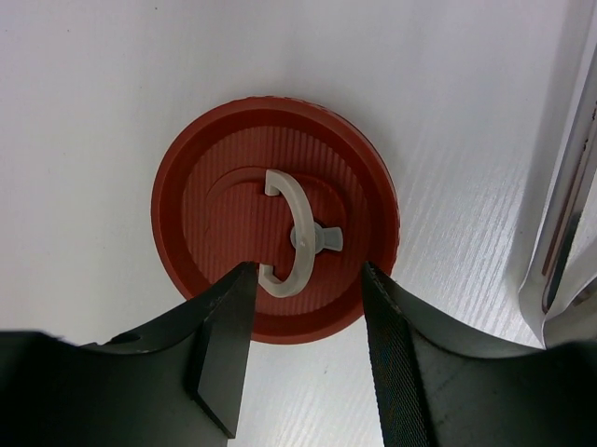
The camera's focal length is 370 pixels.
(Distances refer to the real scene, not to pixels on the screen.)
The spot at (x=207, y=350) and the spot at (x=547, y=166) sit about fifteen centimetres from each other.
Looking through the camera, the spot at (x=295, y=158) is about sixteen centimetres away.
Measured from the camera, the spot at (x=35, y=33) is eighteen centimetres away.
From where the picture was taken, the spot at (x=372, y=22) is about fifteen centimetres away.
